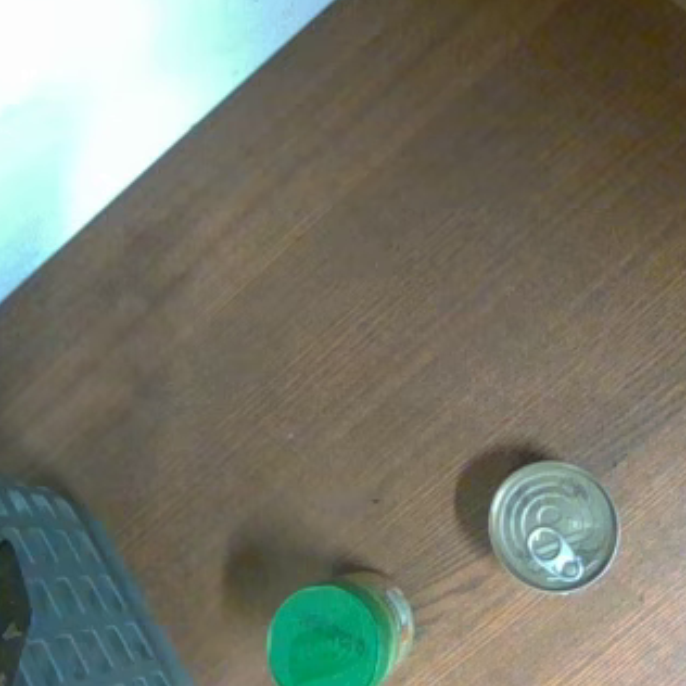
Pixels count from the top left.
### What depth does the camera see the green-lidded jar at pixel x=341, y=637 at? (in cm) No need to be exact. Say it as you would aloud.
Thirty-eight centimetres

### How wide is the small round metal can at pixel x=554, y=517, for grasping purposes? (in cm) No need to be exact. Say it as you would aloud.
Seven centimetres

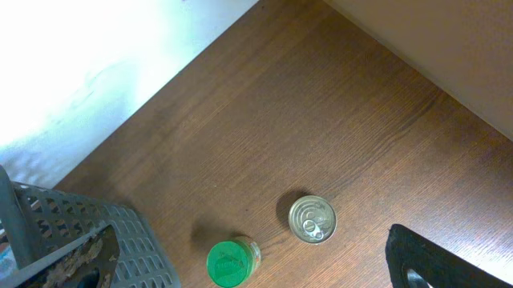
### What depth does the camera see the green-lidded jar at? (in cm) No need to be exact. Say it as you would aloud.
Thirty-eight centimetres

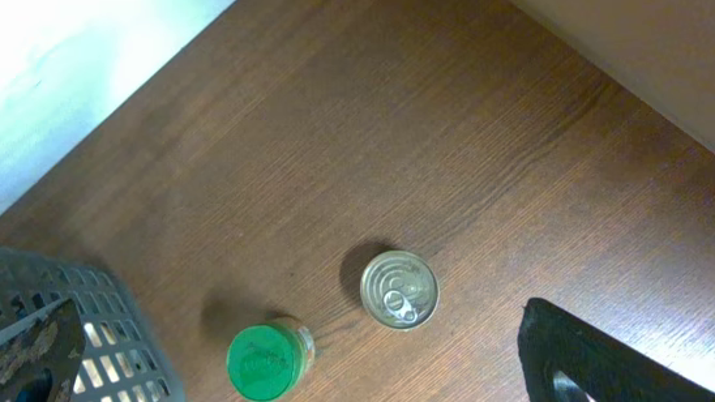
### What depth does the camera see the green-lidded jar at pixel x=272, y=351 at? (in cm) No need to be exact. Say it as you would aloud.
Thirty-eight centimetres

